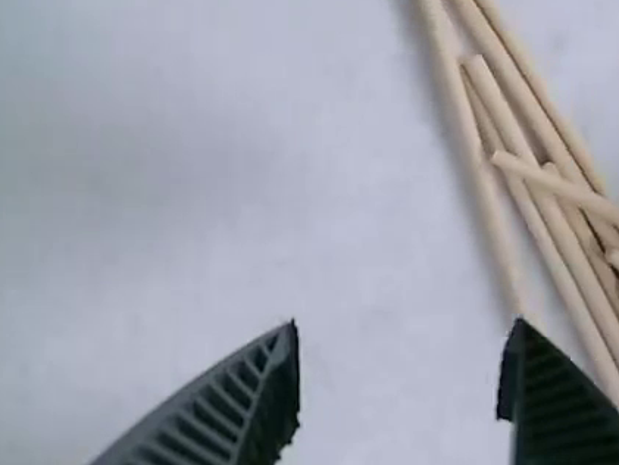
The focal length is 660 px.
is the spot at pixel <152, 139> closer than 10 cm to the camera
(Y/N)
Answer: N.
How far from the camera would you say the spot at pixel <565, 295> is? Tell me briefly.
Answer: Around 20.0 cm.
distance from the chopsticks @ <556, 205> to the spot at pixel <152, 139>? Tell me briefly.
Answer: Somewhere around 12.8 cm.
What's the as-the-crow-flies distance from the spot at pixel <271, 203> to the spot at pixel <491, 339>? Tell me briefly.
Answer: About 8.1 cm, straight-line.
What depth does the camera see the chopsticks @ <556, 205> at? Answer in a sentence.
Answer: That's 19.9 cm.
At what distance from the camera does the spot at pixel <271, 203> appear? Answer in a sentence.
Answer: It's 21.0 cm away.
